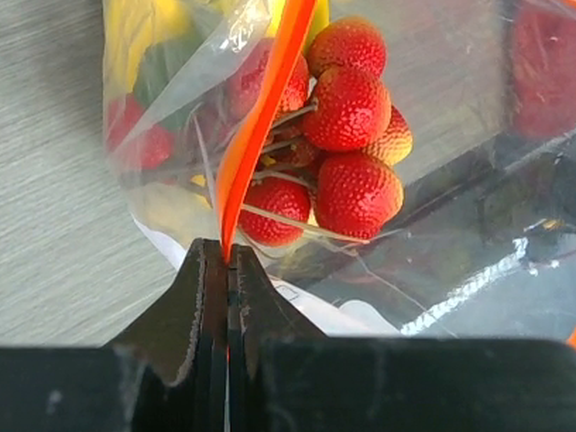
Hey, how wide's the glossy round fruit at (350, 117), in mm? 36
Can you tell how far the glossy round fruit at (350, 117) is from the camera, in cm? 24.1
